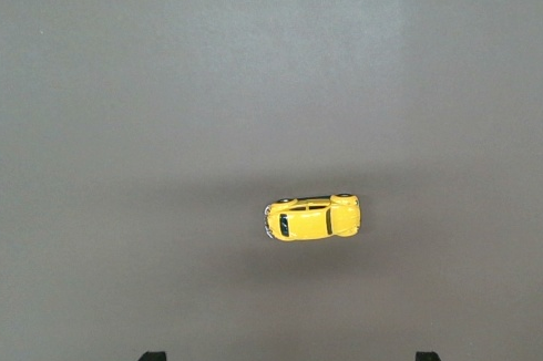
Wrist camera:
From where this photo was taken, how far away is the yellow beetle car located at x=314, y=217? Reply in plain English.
The distance between the lens and the yellow beetle car located at x=314, y=217 is 18.4 in.
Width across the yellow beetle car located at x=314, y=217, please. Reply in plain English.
The true width of the yellow beetle car located at x=314, y=217 is 1.8 in.
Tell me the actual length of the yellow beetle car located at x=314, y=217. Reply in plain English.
The physical length of the yellow beetle car located at x=314, y=217 comes to roughly 4.2 in.
